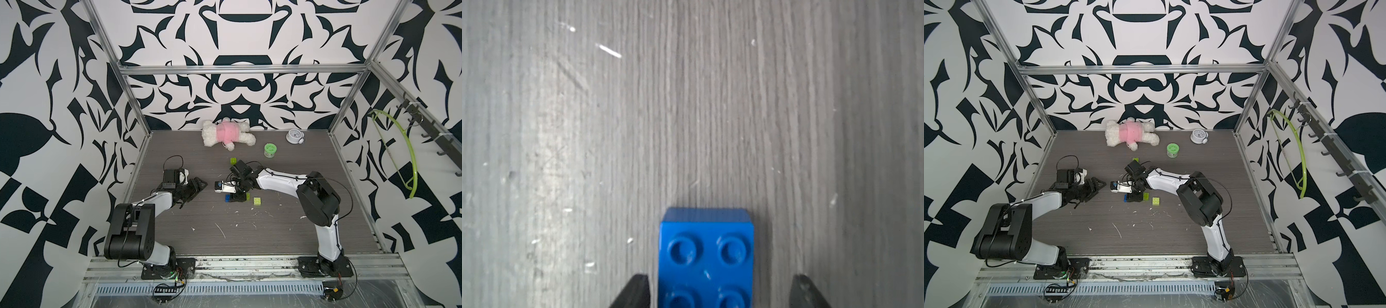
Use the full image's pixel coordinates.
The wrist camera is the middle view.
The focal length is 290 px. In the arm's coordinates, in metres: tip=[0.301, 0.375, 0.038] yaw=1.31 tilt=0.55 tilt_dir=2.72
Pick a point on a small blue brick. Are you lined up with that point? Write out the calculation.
Small blue brick: pixel (705, 265)
Spot straight below the gripper: (730, 288)
Error right in the image ≈ -0.008 m
Error up in the image ≈ 0.007 m
Image right, in the arm's axes = (cos(yaw), sin(yaw)) = (cos(1.31), sin(1.31)) = (0.258, 0.966)
Image up, in the arm's axes = (-sin(yaw), cos(yaw)) = (-0.966, 0.258)
Move = error right × image right + error up × image up = -0.008 × (0.258, 0.966) + 0.007 × (-0.966, 0.258) = (-0.009, -0.006) m
Target = tip + move = (0.301, 0.375) + (-0.009, -0.006) = (0.292, 0.369) m
Distance to move = √((-0.009)² + (-0.006)²) = 0.011 m
Lined up (within 0.02 m)? 0.011 < 0.02, so yes
